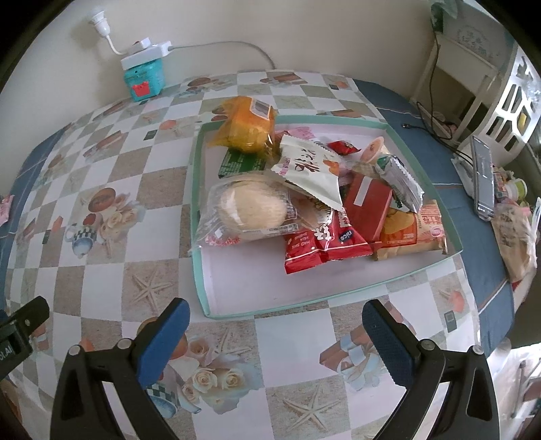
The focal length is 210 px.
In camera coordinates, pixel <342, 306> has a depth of 17.0 centimeters.
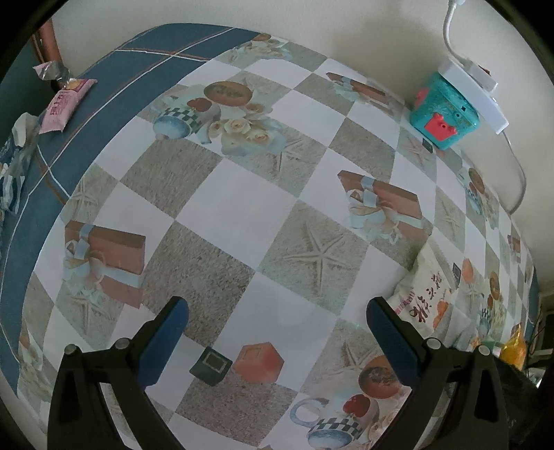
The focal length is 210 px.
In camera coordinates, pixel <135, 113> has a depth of 15.1 centimeters.
